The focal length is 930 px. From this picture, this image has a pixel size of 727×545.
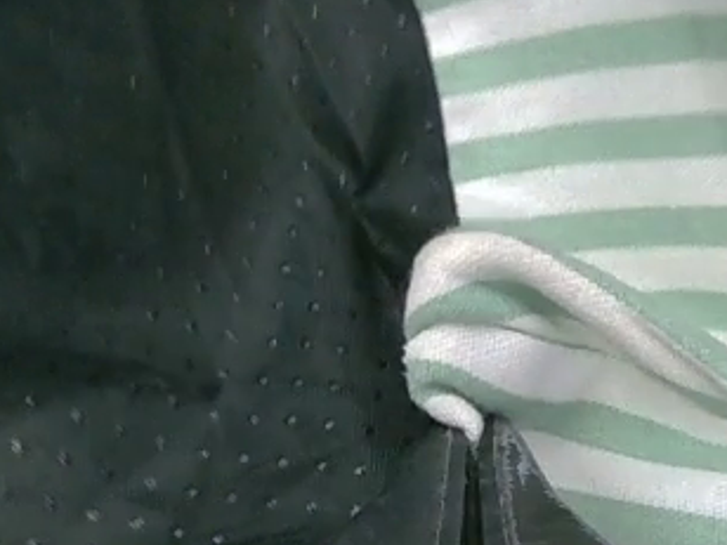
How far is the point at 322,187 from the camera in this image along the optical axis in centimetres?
22.1

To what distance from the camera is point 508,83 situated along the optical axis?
214mm

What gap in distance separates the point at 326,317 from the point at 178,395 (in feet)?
0.124

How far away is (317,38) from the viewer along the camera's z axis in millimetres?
223

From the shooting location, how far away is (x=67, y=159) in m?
0.221

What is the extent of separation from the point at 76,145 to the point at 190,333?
50 millimetres

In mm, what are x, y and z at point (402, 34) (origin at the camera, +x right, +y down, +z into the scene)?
(9, -55, 220)

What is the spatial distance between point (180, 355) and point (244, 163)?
0.153 ft

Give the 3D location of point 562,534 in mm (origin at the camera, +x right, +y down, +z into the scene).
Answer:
(20, 27, 92)

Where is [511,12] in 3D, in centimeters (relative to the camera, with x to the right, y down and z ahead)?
(3.4, -5.9, 21.2)

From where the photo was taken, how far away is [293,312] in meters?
0.218

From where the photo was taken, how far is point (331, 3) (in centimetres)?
22.2

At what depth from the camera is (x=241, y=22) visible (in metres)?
0.225

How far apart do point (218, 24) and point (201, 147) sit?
0.094 feet

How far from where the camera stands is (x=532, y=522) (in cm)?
9.6

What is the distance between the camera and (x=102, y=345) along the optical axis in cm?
21.9
